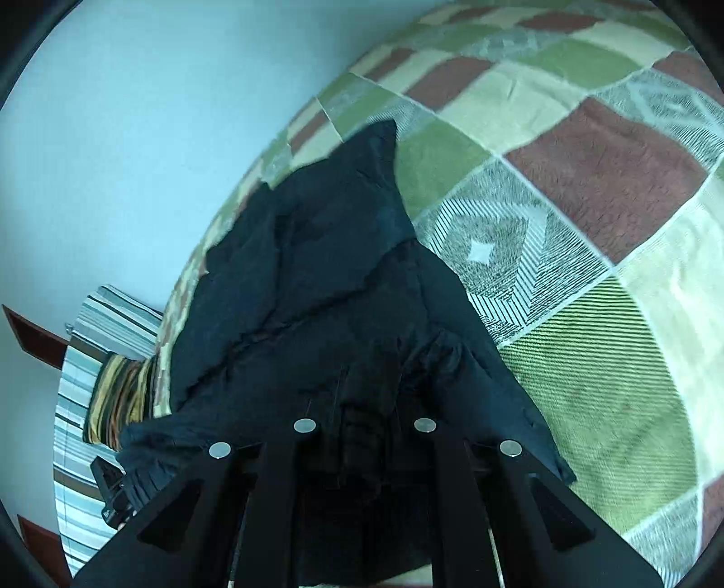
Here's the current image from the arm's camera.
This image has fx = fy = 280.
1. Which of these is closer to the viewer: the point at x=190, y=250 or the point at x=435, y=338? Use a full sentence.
Of the point at x=190, y=250 and the point at x=435, y=338, the one in front from the camera's view is the point at x=435, y=338.
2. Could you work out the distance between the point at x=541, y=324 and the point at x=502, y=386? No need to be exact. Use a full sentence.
The distance separating the point at x=541, y=324 and the point at x=502, y=386 is roughly 3 centimetres.
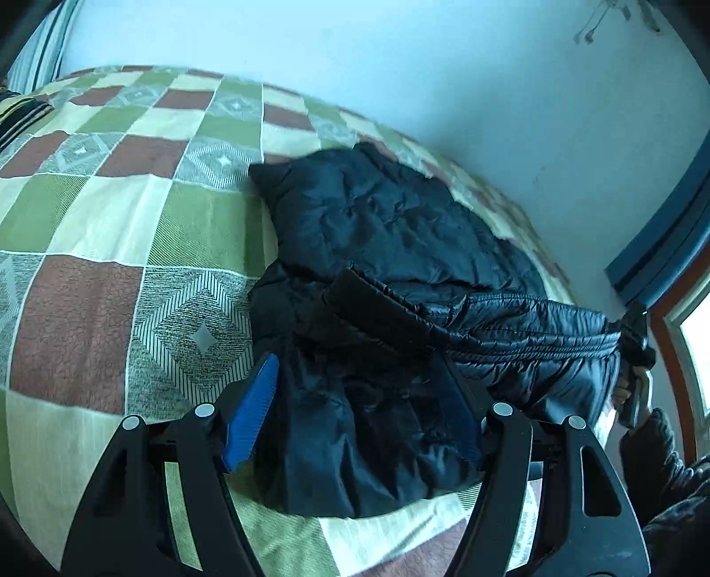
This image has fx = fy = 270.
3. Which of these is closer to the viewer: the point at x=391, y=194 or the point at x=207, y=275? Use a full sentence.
Of the point at x=391, y=194 and the point at x=207, y=275, the one in front from the camera's view is the point at x=207, y=275.
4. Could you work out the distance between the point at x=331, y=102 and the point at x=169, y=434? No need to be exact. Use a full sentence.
The distance separating the point at x=331, y=102 and the point at x=169, y=434 is roughly 78 centimetres.
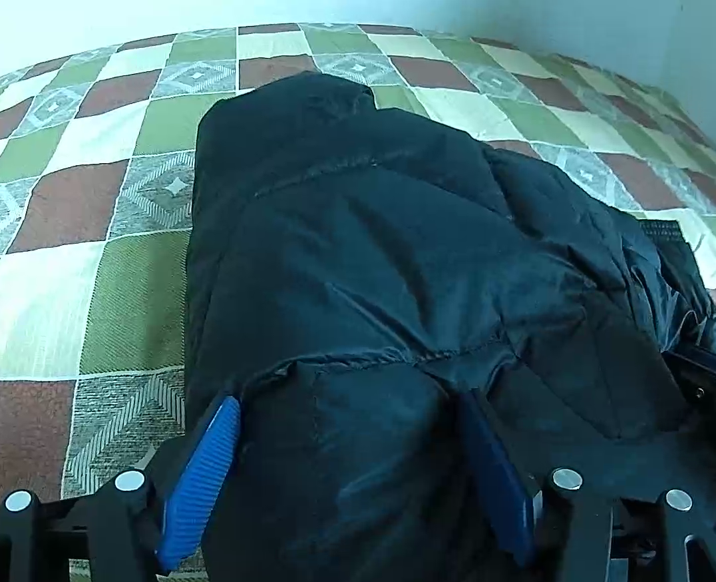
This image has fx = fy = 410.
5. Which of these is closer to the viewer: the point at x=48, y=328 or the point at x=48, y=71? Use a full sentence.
Of the point at x=48, y=328 and the point at x=48, y=71, the one in front from the camera's view is the point at x=48, y=328.
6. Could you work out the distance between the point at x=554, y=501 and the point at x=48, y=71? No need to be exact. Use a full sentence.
The distance separating the point at x=554, y=501 and the point at x=48, y=71 is roughly 77 centimetres.
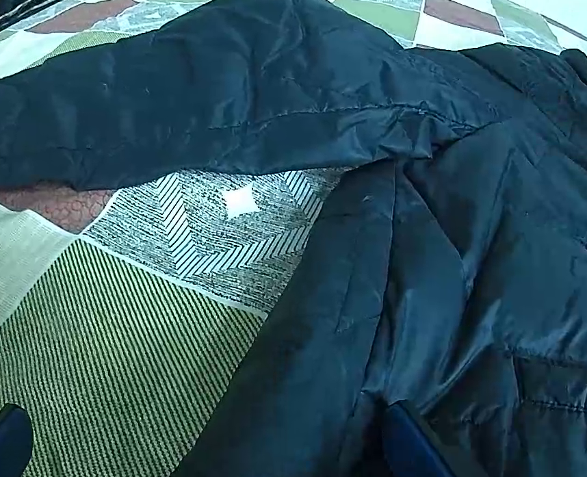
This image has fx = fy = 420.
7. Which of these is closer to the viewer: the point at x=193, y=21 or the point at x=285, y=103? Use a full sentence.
Of the point at x=193, y=21 and the point at x=285, y=103, the one in front from the camera's view is the point at x=285, y=103.
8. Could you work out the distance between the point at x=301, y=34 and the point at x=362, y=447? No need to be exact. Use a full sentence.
The distance separating the point at x=301, y=34 and the point at x=362, y=447 is roughly 21 centimetres.
